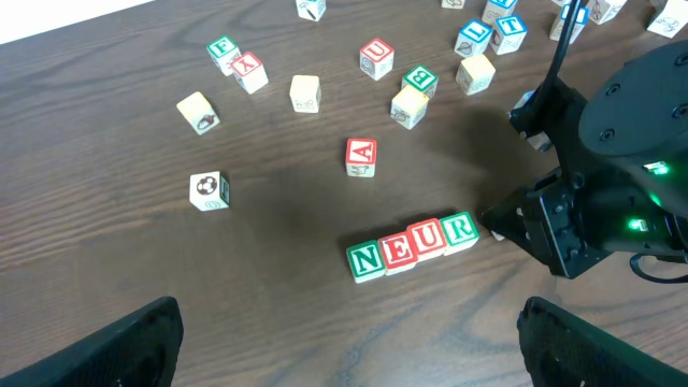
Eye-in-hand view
**Question:** Not the length, the width: how wide is the cube located at (362, 156)? Roughly is fine.
**Answer:** 31 mm.

**Question:** Depth estimate for the cube located at (362, 156), please. Roughly is fine.
**Answer:** 356 mm.

